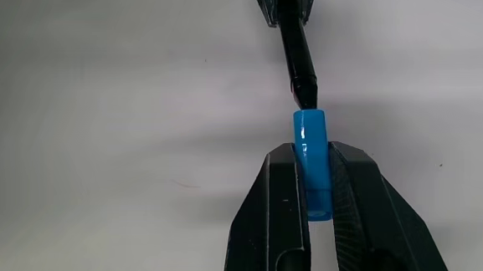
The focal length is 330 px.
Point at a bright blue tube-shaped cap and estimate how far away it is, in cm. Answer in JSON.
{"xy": [309, 162], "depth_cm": 9.4}
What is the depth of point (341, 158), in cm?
8.1
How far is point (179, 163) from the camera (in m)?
0.181
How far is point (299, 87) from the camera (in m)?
0.118
